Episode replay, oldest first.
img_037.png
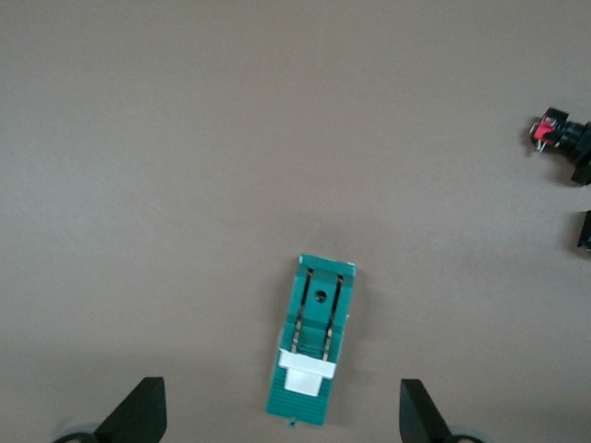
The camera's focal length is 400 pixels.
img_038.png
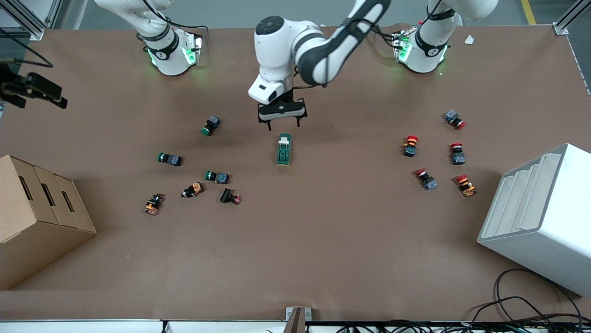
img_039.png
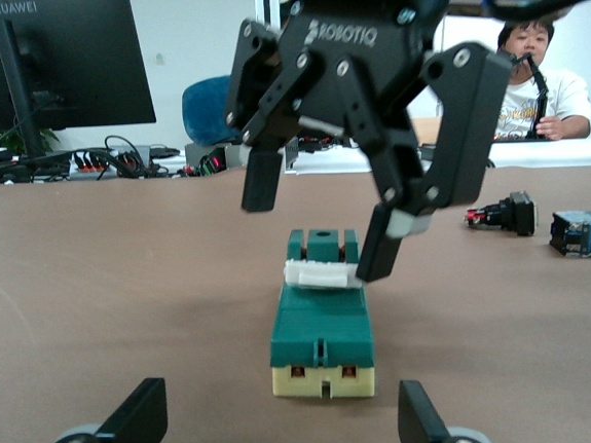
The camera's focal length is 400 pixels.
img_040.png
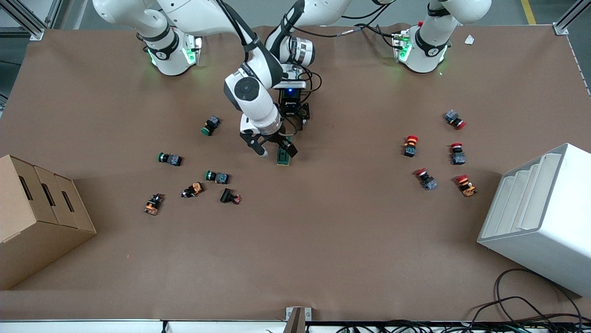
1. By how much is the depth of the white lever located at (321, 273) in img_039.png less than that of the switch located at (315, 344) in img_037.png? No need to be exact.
9 cm
